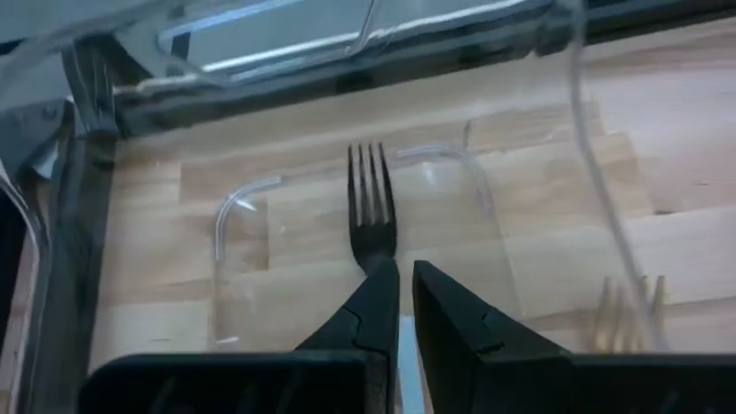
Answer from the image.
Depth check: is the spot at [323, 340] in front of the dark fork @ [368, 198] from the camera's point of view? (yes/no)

yes

